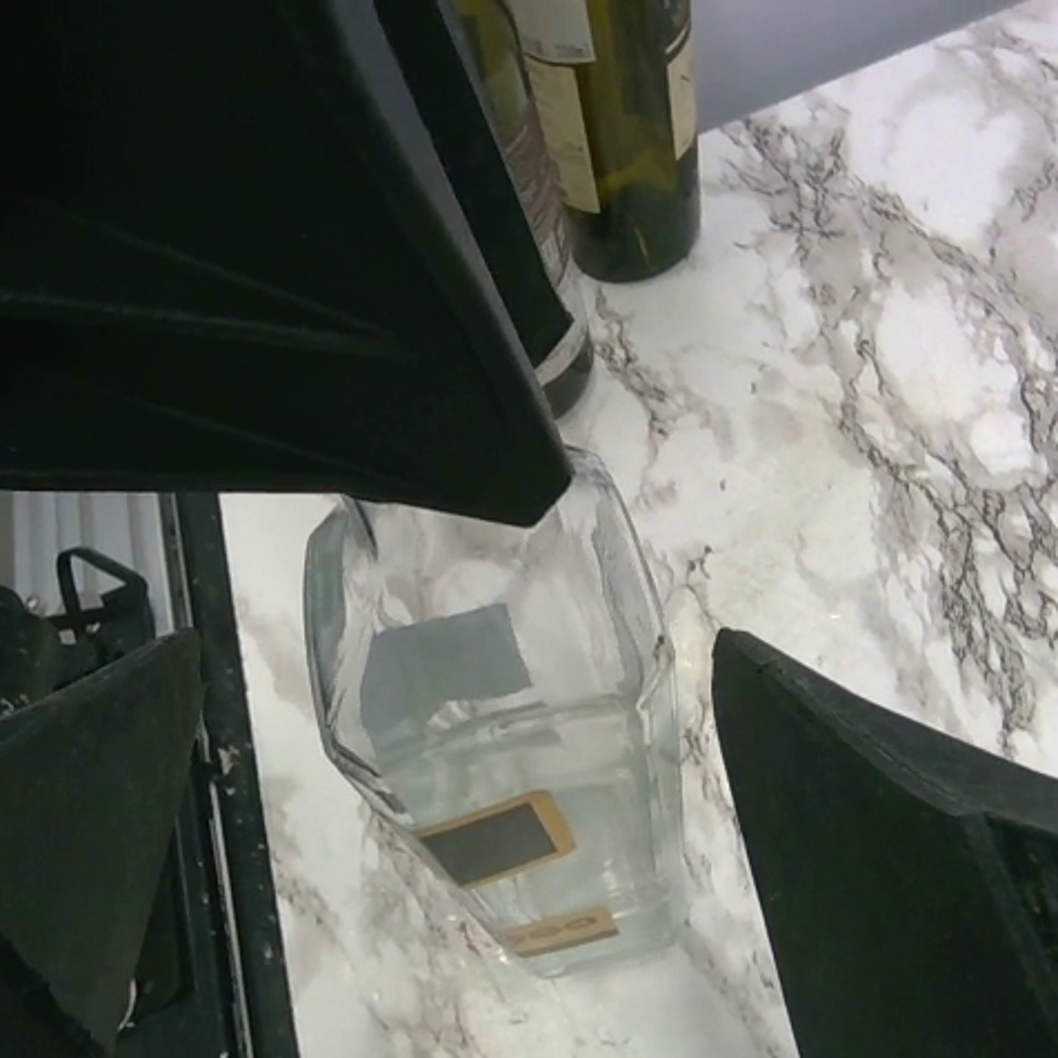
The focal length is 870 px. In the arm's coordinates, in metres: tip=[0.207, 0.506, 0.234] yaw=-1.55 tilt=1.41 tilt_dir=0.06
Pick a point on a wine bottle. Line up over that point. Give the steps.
Wine bottle: at (610, 61)
Going straight down, the gripper lands at: (452, 654)
Error right in the image ~ 0.041 m
Error up in the image ~ 0.282 m
Image right, in the arm's axes = (cos(yaw), sin(yaw)) = (cos(-1.55), sin(-1.55)) = (0.021, -1.000)
Image up, in the arm's axes = (-sin(yaw), cos(yaw)) = (1.000, 0.021)
Move = error right * image right + error up * image up = 0.041 * (0.021, -1.000) + 0.282 * (1.000, 0.021) = (0.283, -0.035) m
Target = tip + move = (0.207, 0.506) + (0.283, -0.035) = (0.490, 0.471) m
Distance to move = sqrt(0.283**2 + (-0.035)**2) = 0.285 m
Already lined up (within 0.02 m)? 0.285 >= 0.02, so no
